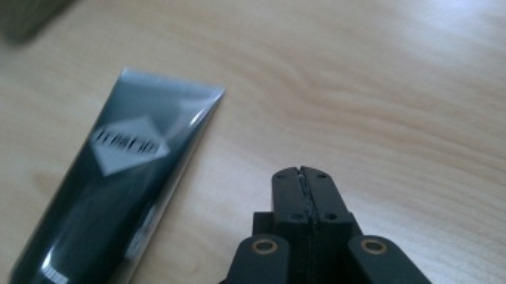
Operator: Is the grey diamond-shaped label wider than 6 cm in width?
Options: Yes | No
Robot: No
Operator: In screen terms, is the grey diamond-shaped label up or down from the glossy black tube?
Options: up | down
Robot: up
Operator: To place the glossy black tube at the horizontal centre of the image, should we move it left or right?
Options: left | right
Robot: right
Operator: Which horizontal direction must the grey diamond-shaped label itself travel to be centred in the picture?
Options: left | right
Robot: right
